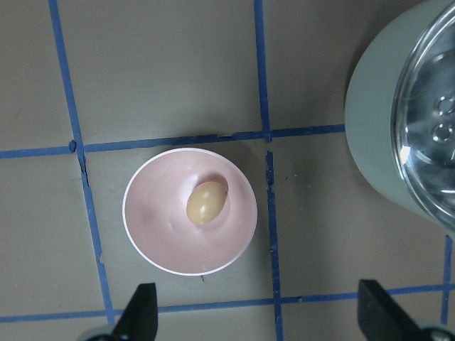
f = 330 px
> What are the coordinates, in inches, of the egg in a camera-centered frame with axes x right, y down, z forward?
-1.0, 1.3, 14.9
